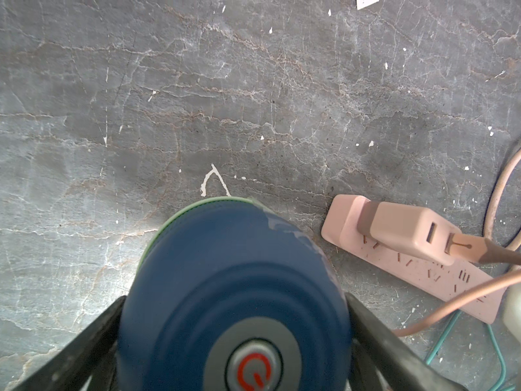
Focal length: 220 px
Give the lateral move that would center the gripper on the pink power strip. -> Right by 7.9 inches.
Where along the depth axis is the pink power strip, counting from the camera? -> 8.3 inches.
